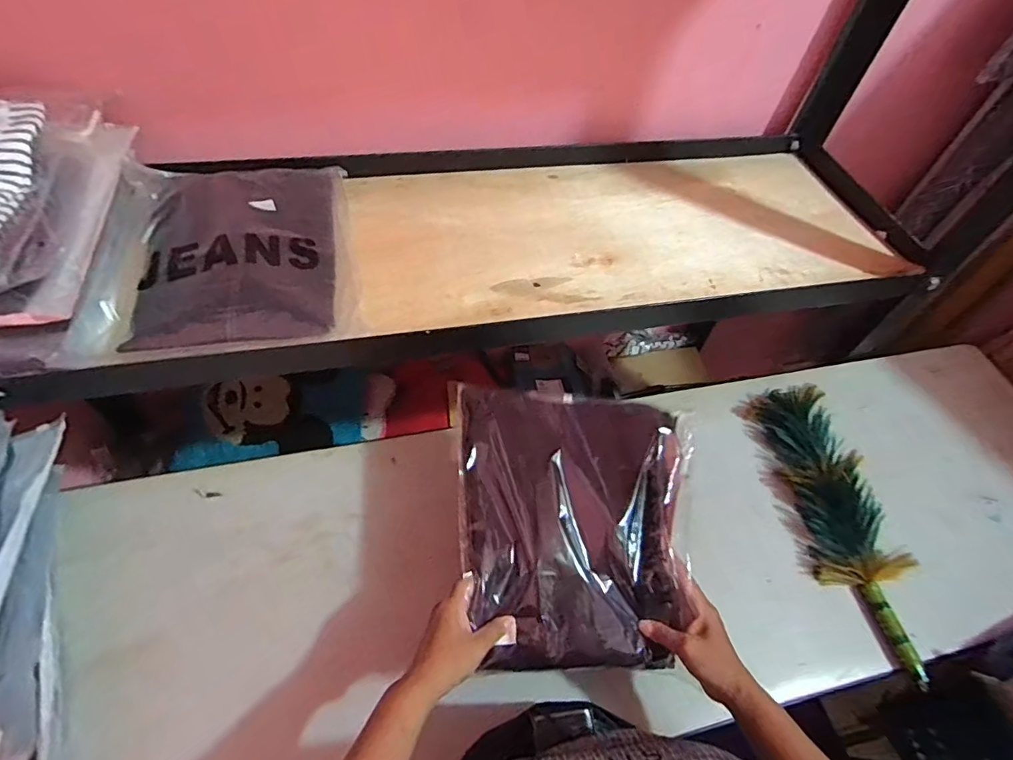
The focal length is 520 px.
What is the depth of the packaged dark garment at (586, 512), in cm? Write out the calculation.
Endpoints: (564, 394), (564, 670)
Actual size ≈ 31.2 cm
Size in the image = 670 − 394 = 276 px
Distance from the camera = focal length × actual size ÷ size in the image = 520 × 31.2 ÷ 276 = 58.8 cm
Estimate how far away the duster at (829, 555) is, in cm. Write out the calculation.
Endpoints: (767, 390), (928, 689)
Actual size ≈ 47.1 cm
Size in the image = √((928 − 767)² + (689 − 390)²) = 340 px
Distance from the camera = focal length × actual size ÷ size in the image = 520 × 47.1 ÷ 340 = 72.0 cm
